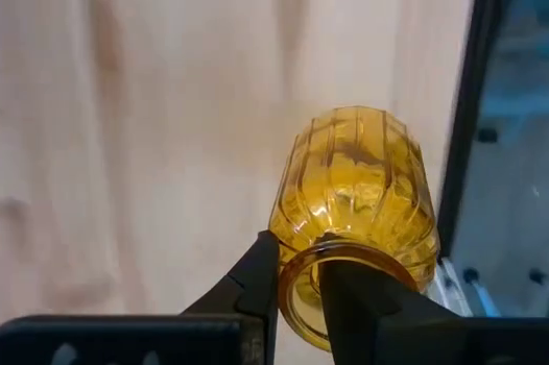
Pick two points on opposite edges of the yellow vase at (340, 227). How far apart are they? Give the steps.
Real span ~ 4.8 cm
Edges: (277, 236), (433, 216)
Apparent span = sqrt((433 - 277)**2 + (236 - 216)**2) = 157 px
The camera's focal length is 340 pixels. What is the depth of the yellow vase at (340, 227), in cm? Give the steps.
Depth = focal length * real span / apparent span = 340 * 4.8 / 157 = 10.4 cm
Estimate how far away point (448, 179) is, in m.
0.252
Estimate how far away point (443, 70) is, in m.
0.225
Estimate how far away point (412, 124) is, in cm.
23.2
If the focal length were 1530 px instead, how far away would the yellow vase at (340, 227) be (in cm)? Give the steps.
Depth = focal length * real span / apparent span = 1530 * 4.8 / 157 = 46.8 cm
